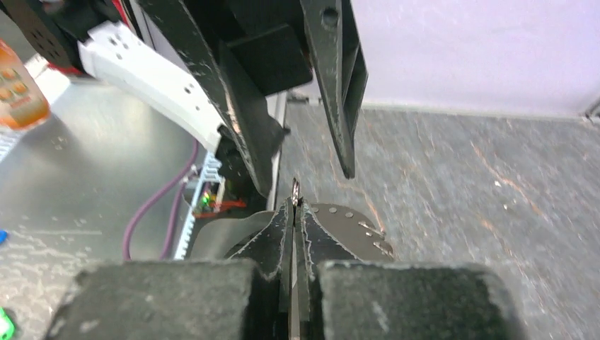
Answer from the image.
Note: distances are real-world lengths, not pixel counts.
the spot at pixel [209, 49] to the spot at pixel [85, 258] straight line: 39.6 cm
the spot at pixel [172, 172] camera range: 50.9 cm
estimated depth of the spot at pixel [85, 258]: 40.9 cm
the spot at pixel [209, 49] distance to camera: 15.2 cm
